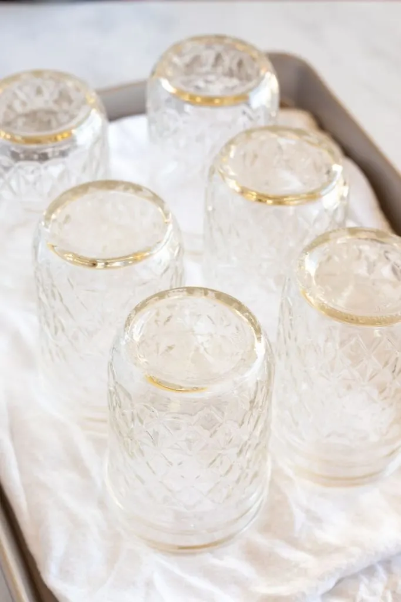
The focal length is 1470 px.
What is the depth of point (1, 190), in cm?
77.0
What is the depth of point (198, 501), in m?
0.633
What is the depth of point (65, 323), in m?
0.684
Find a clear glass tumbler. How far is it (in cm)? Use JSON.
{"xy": [189, 419], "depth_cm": 61.0}
